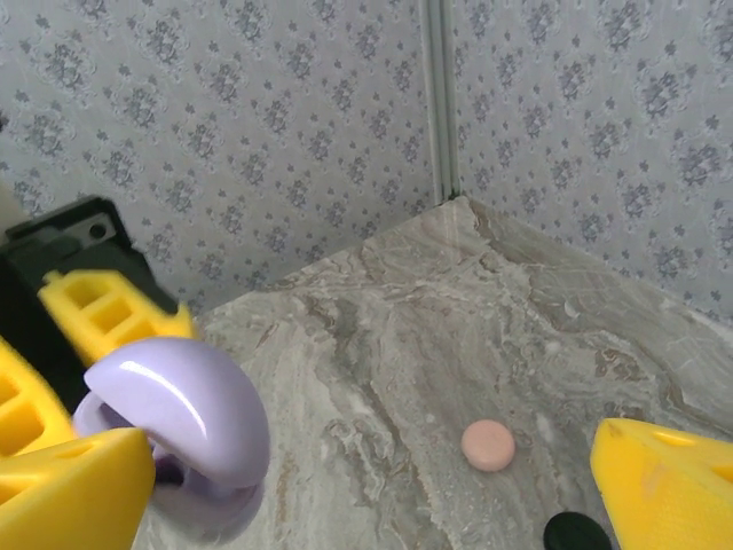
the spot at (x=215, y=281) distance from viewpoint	75 centimetres
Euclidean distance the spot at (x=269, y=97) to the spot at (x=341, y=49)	13 centimetres
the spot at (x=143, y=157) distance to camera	61 centimetres
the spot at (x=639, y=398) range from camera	45 centimetres
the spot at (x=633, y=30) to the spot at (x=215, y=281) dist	67 centimetres
